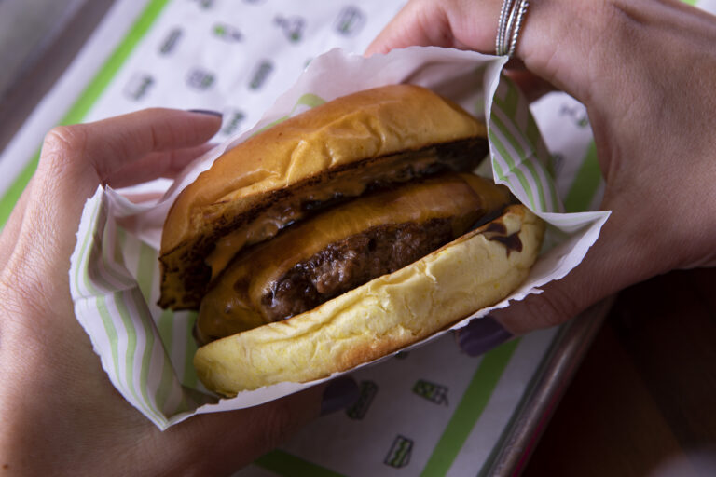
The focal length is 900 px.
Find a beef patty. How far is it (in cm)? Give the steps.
Position in the image: (352, 264)
Edge pixels: (263, 305), (449, 221)
Span in pixels = √((449 - 263)² + (305 - 221)²) = 204 px
True span ≈ 5.6 cm
Depth = focal length × true span / span in pixels = 900 × 5.6 / 204 = 24.7 cm
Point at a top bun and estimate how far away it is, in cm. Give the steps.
Position in the image: (308, 174)
Edge pixels: (162, 247), (453, 104)
Span in pixels = √((453 - 162)² + (247 - 104)²) = 324 px
True span ≈ 9.1 cm
Depth = focal length × true span / span in pixels = 900 × 9.1 / 324 = 25.3 cm
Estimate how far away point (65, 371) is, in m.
0.249
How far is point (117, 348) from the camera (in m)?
0.238
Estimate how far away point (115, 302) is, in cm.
24.0
